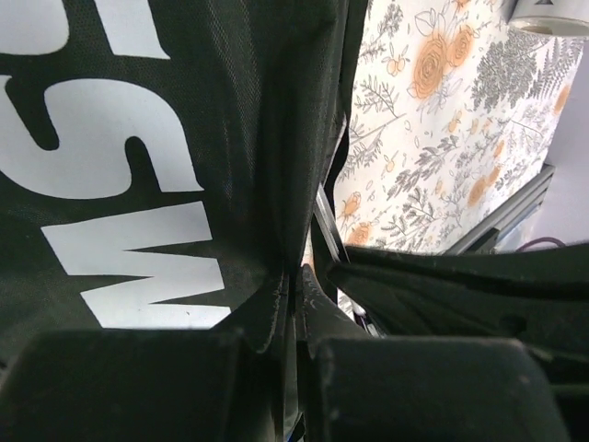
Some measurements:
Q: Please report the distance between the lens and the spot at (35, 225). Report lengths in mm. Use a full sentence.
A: The distance between the lens and the spot at (35, 225) is 132mm.
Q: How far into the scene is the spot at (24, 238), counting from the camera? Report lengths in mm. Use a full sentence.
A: The spot at (24, 238) is at a depth of 132mm.
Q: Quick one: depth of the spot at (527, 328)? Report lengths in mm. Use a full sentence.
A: The spot at (527, 328) has a depth from the camera of 122mm.
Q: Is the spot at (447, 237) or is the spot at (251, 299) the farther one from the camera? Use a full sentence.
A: As for the spot at (447, 237) and the spot at (251, 299), the farther away is the spot at (447, 237).
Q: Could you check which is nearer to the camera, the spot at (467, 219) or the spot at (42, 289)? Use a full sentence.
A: The nearer to the camera, of the spot at (467, 219) and the spot at (42, 289), is the spot at (42, 289).
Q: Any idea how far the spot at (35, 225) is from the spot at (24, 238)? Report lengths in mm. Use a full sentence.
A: The Euclidean distance from the spot at (35, 225) to the spot at (24, 238) measures 7mm.
